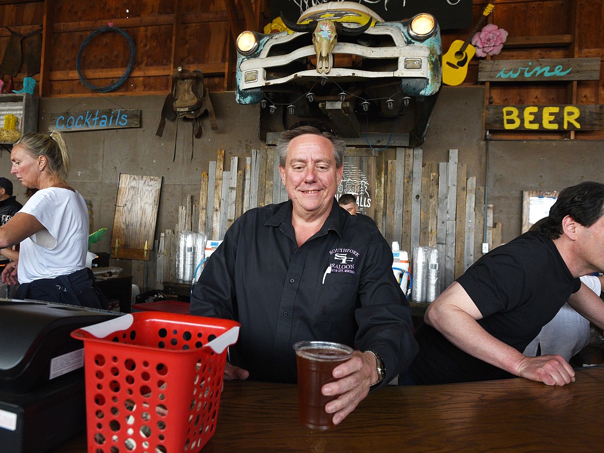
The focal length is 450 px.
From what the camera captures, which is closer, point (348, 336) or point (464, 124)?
point (348, 336)

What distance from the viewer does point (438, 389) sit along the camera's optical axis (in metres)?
1.22

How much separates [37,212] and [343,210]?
4.77 ft

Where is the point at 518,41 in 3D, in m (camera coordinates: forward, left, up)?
(4.82, -2.34, 2.00)

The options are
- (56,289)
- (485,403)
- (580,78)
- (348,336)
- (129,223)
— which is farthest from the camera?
(129,223)

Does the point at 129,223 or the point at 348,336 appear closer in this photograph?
the point at 348,336

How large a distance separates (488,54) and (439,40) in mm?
1792

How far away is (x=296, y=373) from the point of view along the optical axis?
151 cm

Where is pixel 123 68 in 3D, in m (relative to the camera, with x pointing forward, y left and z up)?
(6.08, 2.43, 2.14)

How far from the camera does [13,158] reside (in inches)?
91.5

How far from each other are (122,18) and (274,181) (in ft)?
10.6

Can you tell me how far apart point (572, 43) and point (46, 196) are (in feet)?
16.9

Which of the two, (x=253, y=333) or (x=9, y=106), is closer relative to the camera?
(x=253, y=333)

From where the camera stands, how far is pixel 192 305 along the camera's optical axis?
153cm

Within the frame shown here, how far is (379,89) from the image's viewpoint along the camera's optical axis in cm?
366

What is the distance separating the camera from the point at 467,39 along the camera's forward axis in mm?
4766

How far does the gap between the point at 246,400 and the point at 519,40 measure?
16.7ft

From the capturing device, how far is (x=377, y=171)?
16.5 ft

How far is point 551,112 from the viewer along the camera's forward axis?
4628 millimetres

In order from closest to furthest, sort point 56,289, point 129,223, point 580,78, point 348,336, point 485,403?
point 485,403
point 348,336
point 56,289
point 580,78
point 129,223

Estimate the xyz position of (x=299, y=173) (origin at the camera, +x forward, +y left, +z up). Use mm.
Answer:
(1591, 8, 187)

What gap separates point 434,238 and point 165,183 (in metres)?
3.40

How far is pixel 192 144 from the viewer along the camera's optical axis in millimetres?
5651
